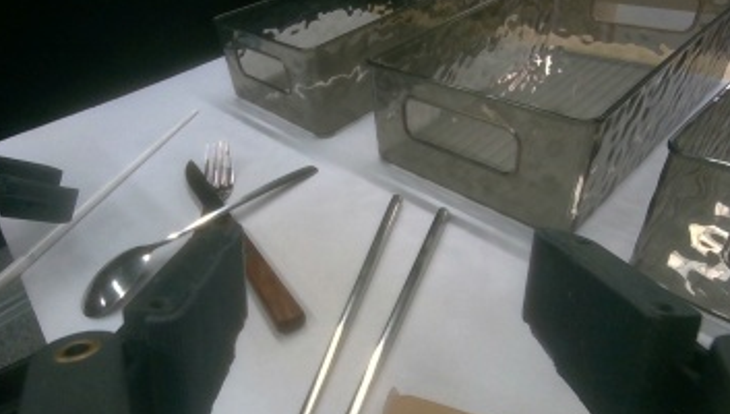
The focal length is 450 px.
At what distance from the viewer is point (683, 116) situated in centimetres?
34.0

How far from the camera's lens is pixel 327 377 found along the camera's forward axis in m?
0.208

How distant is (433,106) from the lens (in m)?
0.285

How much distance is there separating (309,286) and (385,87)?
139mm

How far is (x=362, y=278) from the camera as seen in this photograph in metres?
0.252

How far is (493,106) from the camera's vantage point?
24.3 centimetres

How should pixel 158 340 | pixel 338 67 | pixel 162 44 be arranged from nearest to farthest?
pixel 158 340 → pixel 338 67 → pixel 162 44

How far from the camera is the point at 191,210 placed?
1.057 ft

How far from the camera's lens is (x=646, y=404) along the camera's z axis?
72 mm

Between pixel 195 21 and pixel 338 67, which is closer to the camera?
pixel 338 67

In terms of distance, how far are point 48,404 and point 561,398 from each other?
19.3 centimetres

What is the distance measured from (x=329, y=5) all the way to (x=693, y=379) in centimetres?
51.5

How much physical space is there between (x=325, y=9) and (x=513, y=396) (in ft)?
1.470

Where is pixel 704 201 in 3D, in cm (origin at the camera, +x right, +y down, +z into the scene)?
(13.8, -0.2, 18.9)

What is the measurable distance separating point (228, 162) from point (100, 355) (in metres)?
0.308

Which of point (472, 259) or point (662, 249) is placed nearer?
point (662, 249)

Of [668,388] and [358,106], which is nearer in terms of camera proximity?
[668,388]

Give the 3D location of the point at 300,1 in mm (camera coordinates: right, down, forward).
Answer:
(-69, -217, 480)

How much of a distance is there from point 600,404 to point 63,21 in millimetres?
1140

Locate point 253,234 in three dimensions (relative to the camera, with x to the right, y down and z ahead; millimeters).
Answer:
(-74, 19, 294)

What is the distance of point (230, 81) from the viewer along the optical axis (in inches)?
19.69

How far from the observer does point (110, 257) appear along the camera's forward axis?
0.290 metres

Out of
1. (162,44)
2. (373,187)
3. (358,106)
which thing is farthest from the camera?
(162,44)
